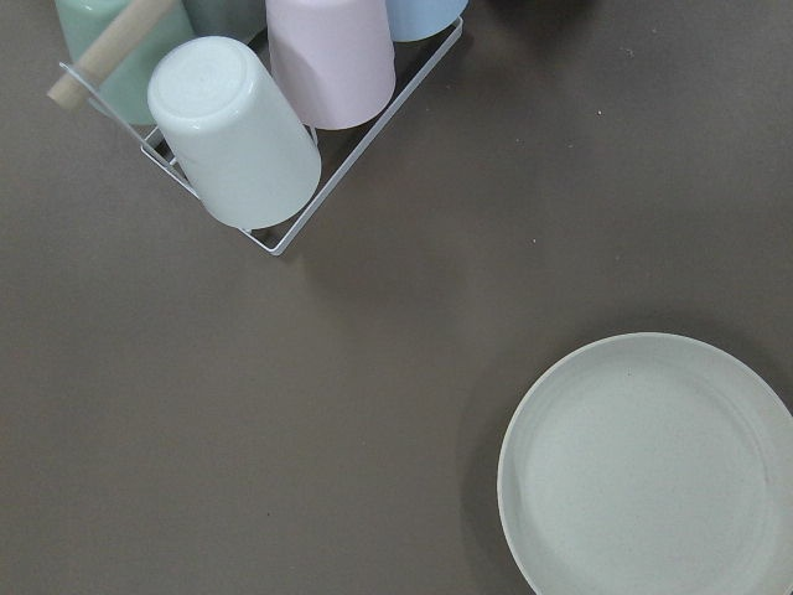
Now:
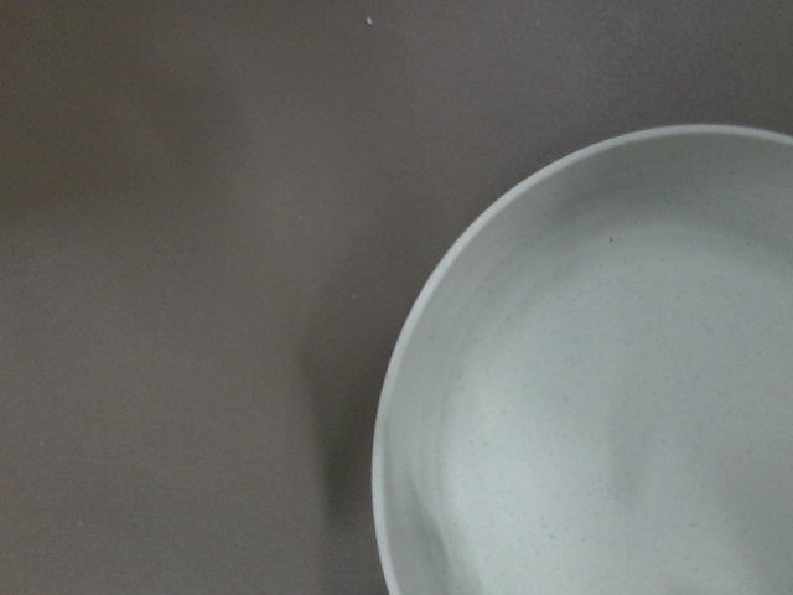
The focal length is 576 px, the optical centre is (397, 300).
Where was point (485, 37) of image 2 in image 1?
[584, 256]
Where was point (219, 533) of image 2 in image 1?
[416, 459]
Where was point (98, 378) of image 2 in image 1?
[376, 378]
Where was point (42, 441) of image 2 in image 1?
[348, 400]
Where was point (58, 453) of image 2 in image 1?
[354, 407]
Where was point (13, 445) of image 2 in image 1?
[335, 399]
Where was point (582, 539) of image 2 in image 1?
[579, 503]
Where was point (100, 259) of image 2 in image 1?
[386, 325]
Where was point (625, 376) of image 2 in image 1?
[616, 434]
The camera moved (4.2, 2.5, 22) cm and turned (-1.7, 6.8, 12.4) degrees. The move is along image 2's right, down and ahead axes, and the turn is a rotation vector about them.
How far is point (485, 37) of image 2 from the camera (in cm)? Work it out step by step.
Match in image 1: (584, 256)
Lens distortion: small
Corrected for the turn = (584, 256) rotated by (1.7, -6.8, -12.4) degrees = (497, 209)
Parallax in y = 209 − 37 = 172 px
Pixels from centre = 209 − 300 = -91 px
Depth = (focal length × move down − pixels from centre × move ahead) ÷ parallax = (576 × 2.5 − (-91) × 22) ÷ 172 = (1440 − (-2002)) ÷ 172 = 3442 ÷ 172 = 20.0 cm
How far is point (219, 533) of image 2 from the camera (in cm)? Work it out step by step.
Match in image 1: (416, 459)
Lens distortion: small
Corrected for the turn = (416, 459) rotated by (1.7, -6.8, -12.4) degrees = (380, 440)
Parallax in x = 380 − 219 = 161 px
Pixels from centre = 380 − 397 = -17 px
Depth = (focal length × move right − pixels from centre × move ahead) ÷ parallax = (576 × 4.2 − (-17) × 22) ÷ 161 = (2419.2 − (-374)) ÷ 161 = 2793.2 ÷ 161 = 17.3 cm
